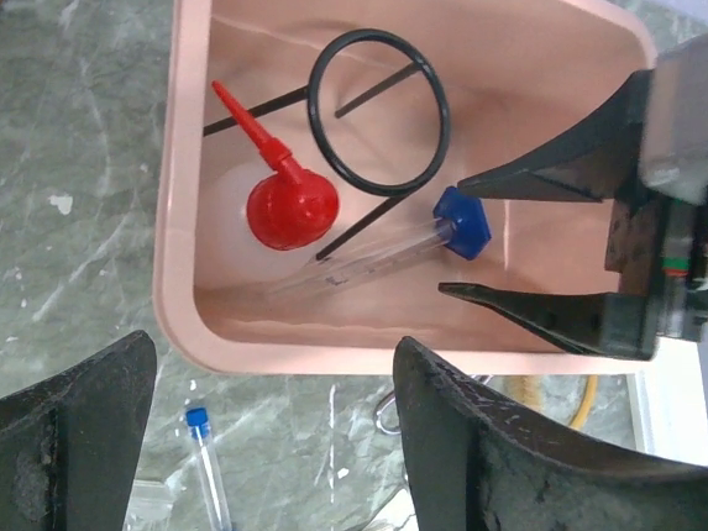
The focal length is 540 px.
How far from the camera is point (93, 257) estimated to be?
303 millimetres

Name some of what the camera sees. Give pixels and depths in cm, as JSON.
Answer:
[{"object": "red-capped squeeze bottle", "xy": [292, 209], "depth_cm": 21.5}]

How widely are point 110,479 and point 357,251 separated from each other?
0.296 meters

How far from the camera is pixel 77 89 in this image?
306 millimetres

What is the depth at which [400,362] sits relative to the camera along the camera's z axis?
0.139m

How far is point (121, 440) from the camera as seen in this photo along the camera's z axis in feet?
0.370

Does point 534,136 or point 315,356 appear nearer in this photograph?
point 315,356

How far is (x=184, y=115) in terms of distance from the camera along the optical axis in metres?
0.193

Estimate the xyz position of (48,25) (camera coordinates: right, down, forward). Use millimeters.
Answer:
(-181, -143, 300)

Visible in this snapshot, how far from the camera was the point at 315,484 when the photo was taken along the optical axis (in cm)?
36.7

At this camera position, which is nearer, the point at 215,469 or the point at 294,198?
the point at 294,198

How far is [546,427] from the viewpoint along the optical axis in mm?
87

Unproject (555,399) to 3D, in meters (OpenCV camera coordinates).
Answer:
(0.178, 0.120, 0.495)

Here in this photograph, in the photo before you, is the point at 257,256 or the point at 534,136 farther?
the point at 534,136

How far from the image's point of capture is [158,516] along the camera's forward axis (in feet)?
1.019

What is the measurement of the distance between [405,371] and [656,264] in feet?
0.374

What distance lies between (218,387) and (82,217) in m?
0.135

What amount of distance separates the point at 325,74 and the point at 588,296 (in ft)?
0.817
